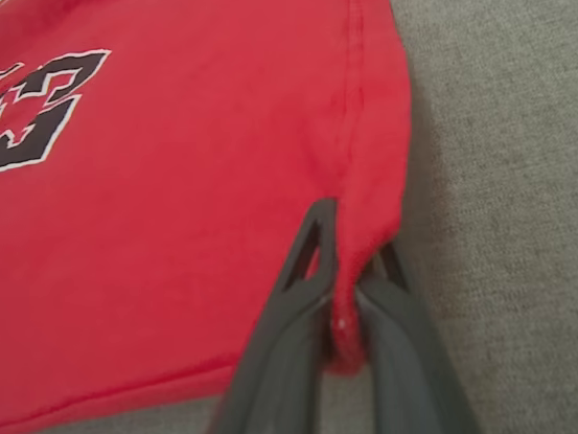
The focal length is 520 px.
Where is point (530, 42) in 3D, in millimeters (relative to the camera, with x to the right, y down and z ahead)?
(83, -61, 165)

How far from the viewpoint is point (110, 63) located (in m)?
0.264

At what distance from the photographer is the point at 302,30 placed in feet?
0.695

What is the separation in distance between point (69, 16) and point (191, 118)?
173 millimetres

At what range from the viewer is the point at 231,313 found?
0.505ft

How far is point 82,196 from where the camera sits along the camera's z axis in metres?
0.208

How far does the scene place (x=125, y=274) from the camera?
179 millimetres

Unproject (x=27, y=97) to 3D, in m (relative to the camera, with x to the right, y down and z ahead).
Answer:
(-0.130, -0.060, 0.274)

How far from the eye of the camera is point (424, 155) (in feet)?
0.514

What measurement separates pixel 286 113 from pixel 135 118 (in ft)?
0.244

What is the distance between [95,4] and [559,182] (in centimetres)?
30.0

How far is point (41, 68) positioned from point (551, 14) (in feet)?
0.841

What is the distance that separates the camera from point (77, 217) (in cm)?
20.3

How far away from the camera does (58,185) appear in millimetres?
218

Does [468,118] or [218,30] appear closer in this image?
[468,118]

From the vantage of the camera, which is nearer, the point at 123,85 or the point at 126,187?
the point at 126,187

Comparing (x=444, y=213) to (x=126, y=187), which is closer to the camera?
(x=444, y=213)

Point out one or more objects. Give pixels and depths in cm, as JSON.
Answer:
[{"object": "jersey itself", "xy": [112, 201], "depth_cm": 20.1}]
